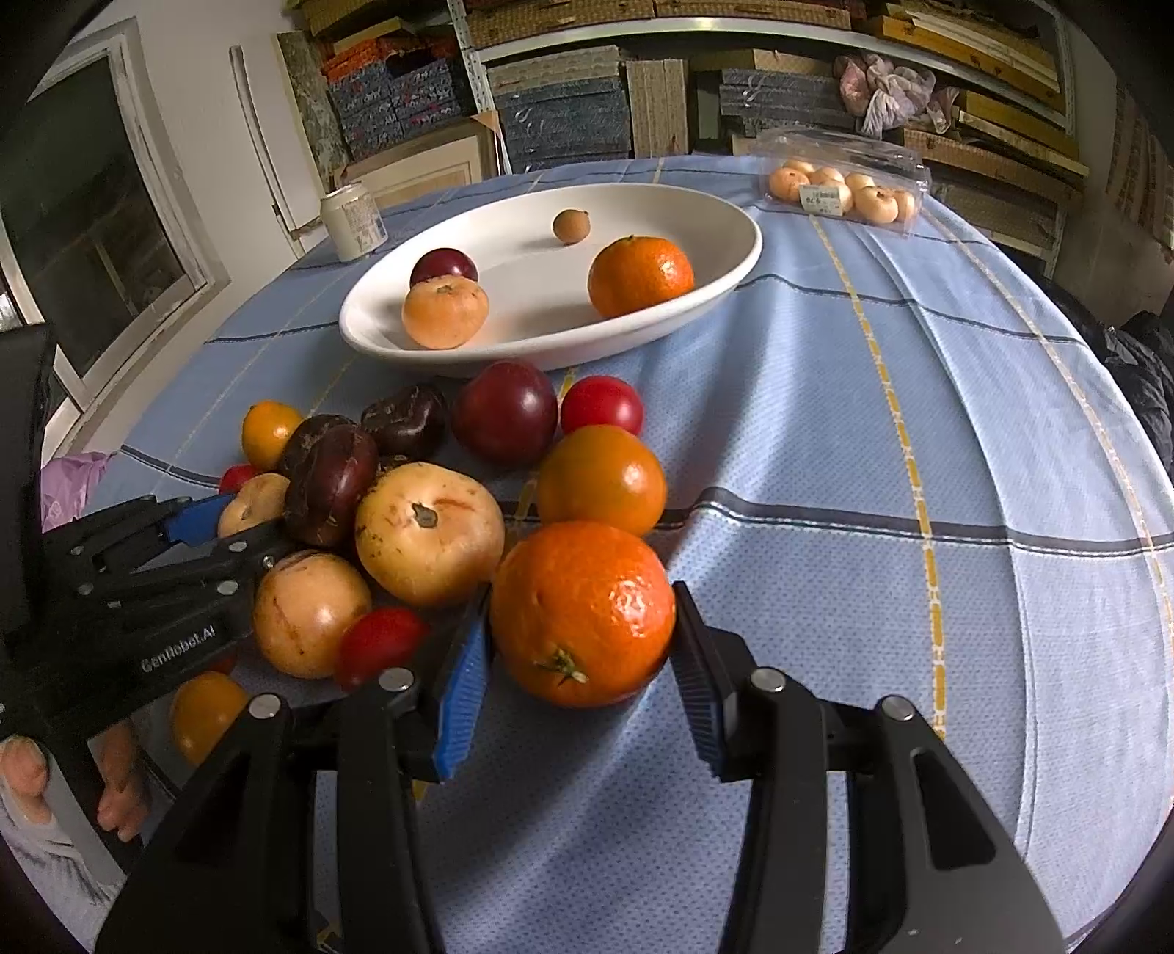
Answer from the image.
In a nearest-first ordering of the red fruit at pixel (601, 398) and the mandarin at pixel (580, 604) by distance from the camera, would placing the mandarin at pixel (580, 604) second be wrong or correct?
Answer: Wrong.
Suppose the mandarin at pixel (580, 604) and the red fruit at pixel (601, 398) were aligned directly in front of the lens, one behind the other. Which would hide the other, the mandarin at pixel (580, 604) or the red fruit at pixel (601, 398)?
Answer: The mandarin.
